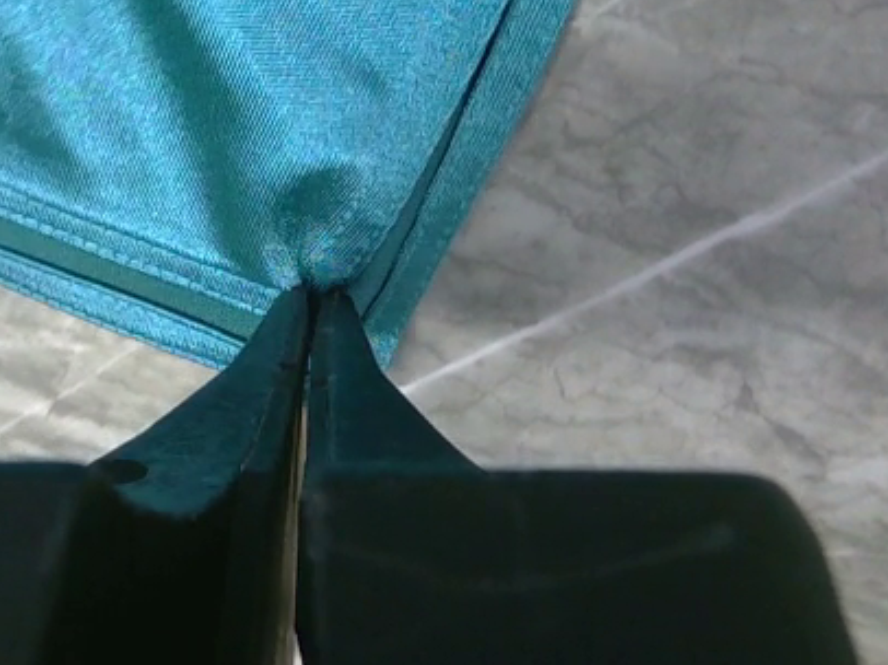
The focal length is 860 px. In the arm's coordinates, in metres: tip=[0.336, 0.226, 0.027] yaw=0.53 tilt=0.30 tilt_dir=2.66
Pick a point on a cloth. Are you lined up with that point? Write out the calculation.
Cloth: at (145, 5)
Spot straight below the gripper: (324, 283)
Gap right in the image ≈ -0.027 m
Gap up in the image ≈ 0.051 m
Image right, in the arm's axes = (cos(yaw), sin(yaw)) = (cos(0.53), sin(0.53)) = (0.863, 0.506)
Image up, in the arm's axes = (-sin(yaw), cos(yaw)) = (-0.506, 0.863)
Move = gap right * image right + gap up * image up = -0.027 * (0.863, 0.506) + 0.051 * (-0.506, 0.863) = (-0.049, 0.030) m
New position = tip + move = (0.336, 0.226) + (-0.049, 0.030) = (0.287, 0.256) m
Distance to move = sqrt((-0.049)^2 + 0.030^2) = 0.057 m
Lined up (within 0.02 m)? 0.057 >= 0.02, so no
